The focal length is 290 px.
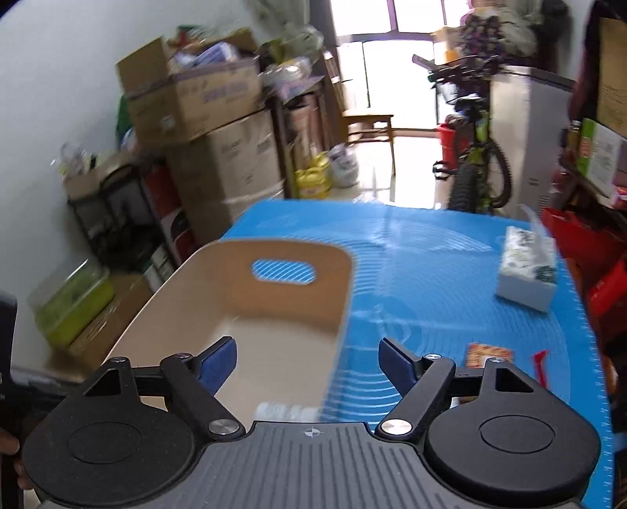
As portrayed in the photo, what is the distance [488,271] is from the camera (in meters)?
0.41

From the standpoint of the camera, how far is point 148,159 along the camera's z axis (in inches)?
37.41

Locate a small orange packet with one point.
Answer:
[488, 354]

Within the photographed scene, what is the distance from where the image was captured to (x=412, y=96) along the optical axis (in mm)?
2447

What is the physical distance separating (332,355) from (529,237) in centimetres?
35.4

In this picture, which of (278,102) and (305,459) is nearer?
(305,459)

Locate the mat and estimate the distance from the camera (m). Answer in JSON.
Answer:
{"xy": [431, 274], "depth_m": 0.421}

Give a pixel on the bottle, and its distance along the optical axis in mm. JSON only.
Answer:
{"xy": [288, 412], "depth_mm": 281}

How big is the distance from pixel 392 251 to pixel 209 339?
319 mm

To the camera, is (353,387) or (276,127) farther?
(276,127)

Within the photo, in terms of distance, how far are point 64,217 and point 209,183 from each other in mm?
664

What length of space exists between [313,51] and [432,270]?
5.414 ft

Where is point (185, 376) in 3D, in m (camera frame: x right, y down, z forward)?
(-0.038, 0.030, 0.079)

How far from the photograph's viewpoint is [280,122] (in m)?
1.16

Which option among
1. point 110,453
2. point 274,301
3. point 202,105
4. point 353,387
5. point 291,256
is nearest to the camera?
point 110,453

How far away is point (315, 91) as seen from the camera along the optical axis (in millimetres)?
1569

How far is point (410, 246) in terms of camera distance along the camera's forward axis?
0.48 metres

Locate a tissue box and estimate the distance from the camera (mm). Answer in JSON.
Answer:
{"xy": [527, 274], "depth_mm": 314}

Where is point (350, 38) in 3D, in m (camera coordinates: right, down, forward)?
(0.365, -2.228, 2.055)

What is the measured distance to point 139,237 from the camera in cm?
100.7

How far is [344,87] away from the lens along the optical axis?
1.93 metres
